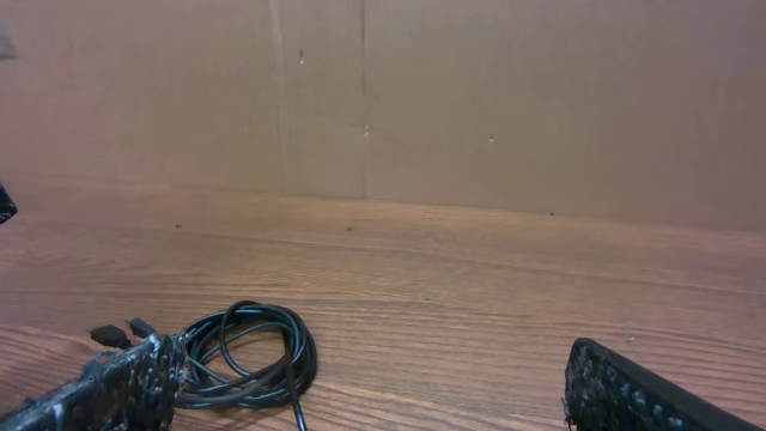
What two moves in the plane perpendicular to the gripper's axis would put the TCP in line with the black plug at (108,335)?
left 25.5 cm, then down 18.2 cm

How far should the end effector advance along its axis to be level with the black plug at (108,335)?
20.6 cm

